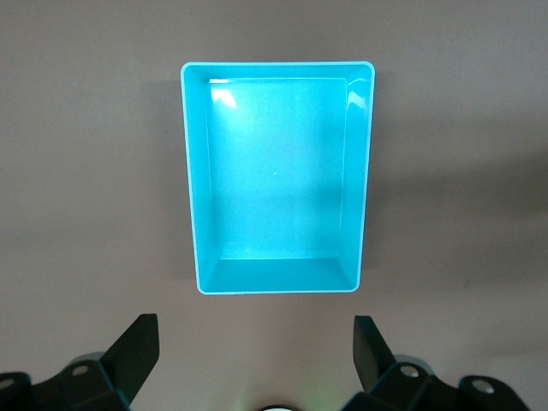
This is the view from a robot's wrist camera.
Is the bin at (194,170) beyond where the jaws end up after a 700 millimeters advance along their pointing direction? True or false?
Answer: false
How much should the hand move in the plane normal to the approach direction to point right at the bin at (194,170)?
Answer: 104 millimeters left, 89 millimeters up
